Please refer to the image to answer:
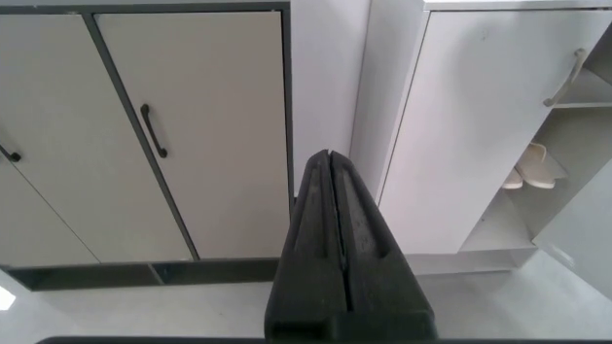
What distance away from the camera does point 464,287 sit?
42.37 inches

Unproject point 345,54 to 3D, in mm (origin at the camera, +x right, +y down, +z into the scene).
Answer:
(102, -302, 825)

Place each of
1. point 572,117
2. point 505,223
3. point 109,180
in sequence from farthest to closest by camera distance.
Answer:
point 505,223 > point 572,117 > point 109,180

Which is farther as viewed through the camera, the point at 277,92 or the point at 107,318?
the point at 107,318

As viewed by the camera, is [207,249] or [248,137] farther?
[207,249]

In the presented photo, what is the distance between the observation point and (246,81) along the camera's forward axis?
0.514 meters

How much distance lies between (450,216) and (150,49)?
2.539ft

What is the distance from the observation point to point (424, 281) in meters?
1.077

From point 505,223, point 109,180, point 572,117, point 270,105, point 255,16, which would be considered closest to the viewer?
point 255,16

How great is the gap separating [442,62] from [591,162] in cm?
60.7

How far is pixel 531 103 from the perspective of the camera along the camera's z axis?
0.583m

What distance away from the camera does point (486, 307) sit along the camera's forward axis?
103.3 cm

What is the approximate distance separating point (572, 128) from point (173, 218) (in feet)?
3.529

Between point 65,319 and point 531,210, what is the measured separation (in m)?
1.499

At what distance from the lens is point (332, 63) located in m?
0.840

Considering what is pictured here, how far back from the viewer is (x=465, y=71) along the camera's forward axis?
526 mm

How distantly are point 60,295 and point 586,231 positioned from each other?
159.3cm

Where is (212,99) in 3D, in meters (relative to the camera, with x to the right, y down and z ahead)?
(-0.159, -0.122, 0.538)

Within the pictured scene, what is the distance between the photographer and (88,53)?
47.7cm

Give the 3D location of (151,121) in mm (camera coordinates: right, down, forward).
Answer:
(-278, -90, 567)

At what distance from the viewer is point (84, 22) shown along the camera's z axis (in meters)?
0.446

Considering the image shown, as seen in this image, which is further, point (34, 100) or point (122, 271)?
point (122, 271)

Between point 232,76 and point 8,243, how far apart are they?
82.9 centimetres
